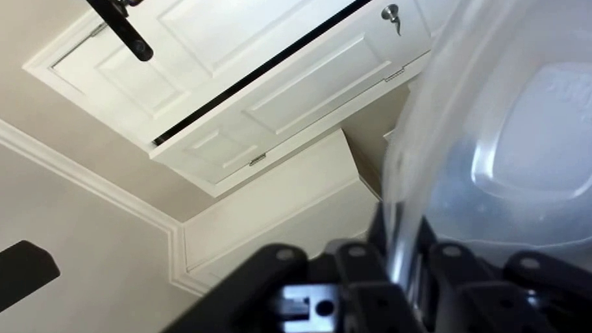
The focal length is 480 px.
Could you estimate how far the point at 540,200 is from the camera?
0.612 ft

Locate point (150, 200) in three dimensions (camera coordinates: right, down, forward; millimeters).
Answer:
(-317, 75, 1048)

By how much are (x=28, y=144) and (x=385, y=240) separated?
87.7 centimetres

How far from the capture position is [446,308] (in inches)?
4.48

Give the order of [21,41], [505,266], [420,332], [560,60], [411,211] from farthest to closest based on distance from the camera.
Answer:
[21,41]
[560,60]
[411,211]
[505,266]
[420,332]

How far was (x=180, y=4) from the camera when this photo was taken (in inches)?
29.08

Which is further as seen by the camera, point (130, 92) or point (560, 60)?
point (130, 92)

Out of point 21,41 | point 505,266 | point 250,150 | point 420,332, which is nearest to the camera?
point 420,332

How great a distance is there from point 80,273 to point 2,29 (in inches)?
15.88

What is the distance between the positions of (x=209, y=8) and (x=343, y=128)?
0.375 m

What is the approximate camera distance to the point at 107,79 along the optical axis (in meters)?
0.811

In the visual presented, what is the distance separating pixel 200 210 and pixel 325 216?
314 millimetres

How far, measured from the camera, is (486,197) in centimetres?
18.5

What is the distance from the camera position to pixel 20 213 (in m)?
0.789

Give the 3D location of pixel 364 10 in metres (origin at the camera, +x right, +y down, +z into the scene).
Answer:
(0.113, -0.255, 0.794)

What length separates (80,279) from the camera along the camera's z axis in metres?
0.821

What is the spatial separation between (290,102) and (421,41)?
0.858ft

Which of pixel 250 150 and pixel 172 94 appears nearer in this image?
pixel 172 94

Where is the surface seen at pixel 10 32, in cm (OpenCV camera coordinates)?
(-42.0, -19.7, 72.7)

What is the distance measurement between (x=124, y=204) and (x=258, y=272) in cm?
93.2

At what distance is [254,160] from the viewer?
101.5cm

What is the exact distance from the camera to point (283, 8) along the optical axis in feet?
2.530

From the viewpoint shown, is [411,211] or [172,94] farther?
[172,94]
